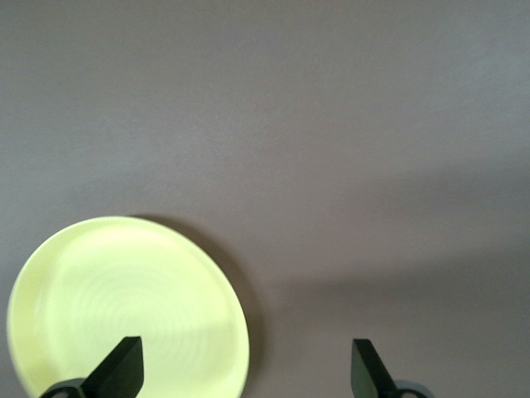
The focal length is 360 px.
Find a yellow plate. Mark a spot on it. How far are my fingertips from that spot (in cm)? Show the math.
Where the fingertips would meet: pixel (251, 347), depth: about 16.4 cm
Yellow plate: pixel (110, 279), depth: about 26.6 cm
Forward = object depth - fingertip depth = 26.6 - 16.4 = 10.2 cm
Right of the fingertips: about -11.3 cm
Down from the fingertips: about -1.4 cm
Straight-line distance = sqrt(forward^2 + right^2 + down^2) = sqrt(10.2^2 + (-11.3)^2 + (-1.4)^2) = 15.3 cm
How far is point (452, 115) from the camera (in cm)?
23.0
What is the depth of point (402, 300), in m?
0.249
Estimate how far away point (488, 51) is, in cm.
22.3
